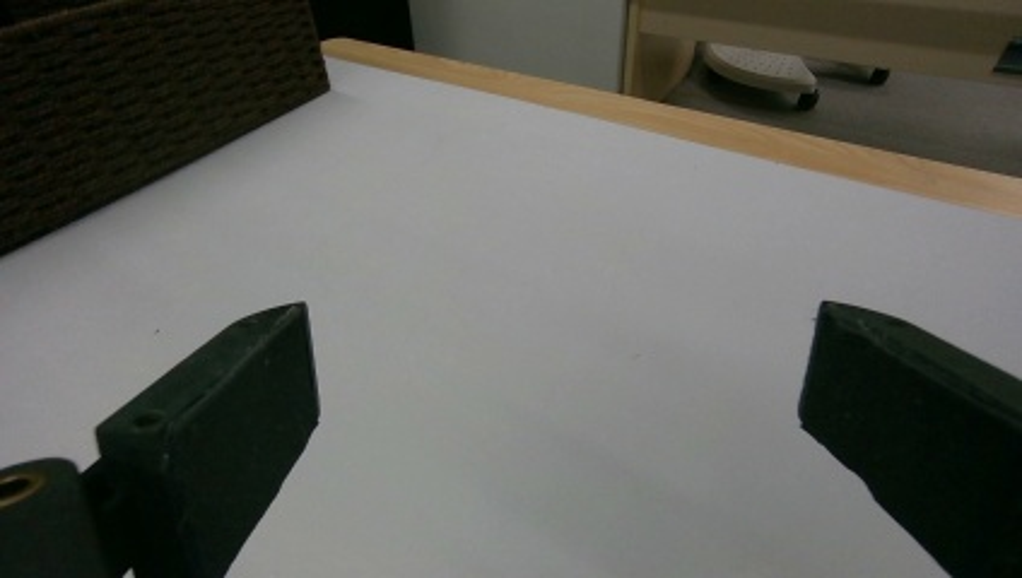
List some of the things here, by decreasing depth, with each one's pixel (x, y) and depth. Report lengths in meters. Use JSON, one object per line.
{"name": "office chair base", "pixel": [741, 66], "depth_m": 1.583}
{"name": "brown wicker basket", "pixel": [100, 102], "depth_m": 0.371}

